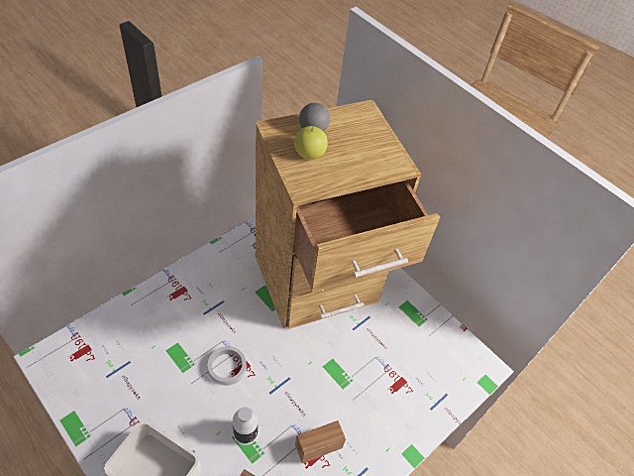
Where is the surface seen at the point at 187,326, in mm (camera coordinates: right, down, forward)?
(-336, 231, 1508)

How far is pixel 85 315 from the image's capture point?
1.502 m

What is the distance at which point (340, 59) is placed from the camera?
3.583 meters

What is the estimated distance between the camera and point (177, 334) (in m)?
1.492

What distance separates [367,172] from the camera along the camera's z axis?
120.1cm

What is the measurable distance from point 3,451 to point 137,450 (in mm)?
1045

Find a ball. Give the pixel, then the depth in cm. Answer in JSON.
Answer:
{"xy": [314, 116], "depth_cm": 120.2}

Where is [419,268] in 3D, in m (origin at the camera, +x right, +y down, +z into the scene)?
(0.311, 0.092, 1.761)

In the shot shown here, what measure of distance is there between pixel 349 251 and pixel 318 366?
0.460 meters

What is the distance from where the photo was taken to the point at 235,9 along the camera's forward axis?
380.9 cm

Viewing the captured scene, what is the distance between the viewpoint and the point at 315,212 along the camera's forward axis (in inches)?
52.53

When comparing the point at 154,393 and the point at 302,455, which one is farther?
the point at 154,393

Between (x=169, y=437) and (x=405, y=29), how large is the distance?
10.774ft

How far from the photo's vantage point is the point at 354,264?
1.159 m

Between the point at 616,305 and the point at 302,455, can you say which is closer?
the point at 302,455

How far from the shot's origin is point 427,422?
1.409 metres

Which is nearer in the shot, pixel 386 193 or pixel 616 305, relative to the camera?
pixel 386 193

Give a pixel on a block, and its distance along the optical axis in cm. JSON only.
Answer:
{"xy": [320, 441], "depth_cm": 129.2}

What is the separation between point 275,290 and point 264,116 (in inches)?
74.72
